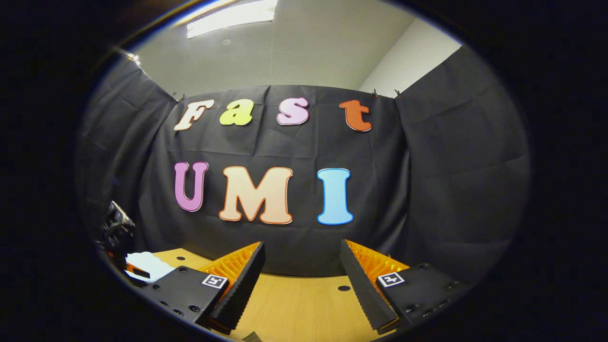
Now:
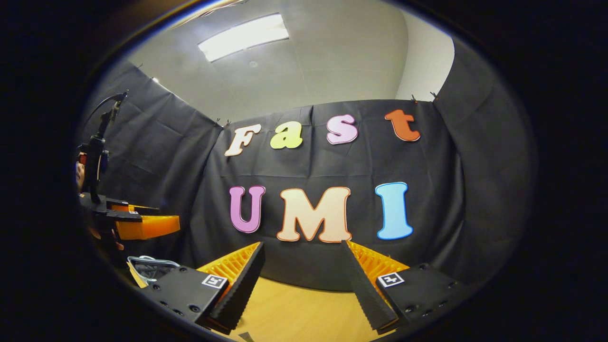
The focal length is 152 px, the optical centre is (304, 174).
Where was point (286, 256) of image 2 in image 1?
[228, 236]
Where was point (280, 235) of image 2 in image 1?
[222, 214]
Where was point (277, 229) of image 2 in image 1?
[219, 207]
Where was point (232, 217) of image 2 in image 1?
[176, 194]
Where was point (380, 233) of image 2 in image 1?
[320, 218]
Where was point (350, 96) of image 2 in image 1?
[311, 82]
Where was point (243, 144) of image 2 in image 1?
[193, 119]
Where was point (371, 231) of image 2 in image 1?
[311, 215]
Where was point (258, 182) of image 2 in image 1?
[202, 158]
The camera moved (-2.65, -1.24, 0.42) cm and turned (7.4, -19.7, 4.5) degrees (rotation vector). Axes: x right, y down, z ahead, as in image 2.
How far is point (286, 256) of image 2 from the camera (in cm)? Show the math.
Same point in image 1: (228, 236)
Lens distortion: too large to triangulate
Depth by eye: about 62.7 cm
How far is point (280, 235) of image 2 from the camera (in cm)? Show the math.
Same point in image 1: (222, 214)
Lens distortion: too large to triangulate
Depth by eye: about 67.7 cm
